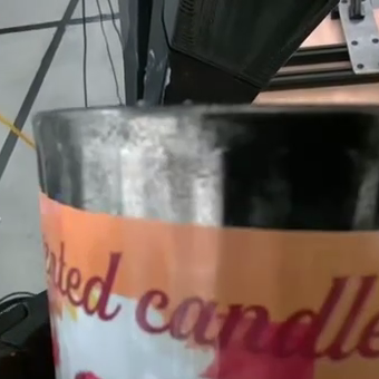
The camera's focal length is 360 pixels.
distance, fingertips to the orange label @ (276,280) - 2.7 in
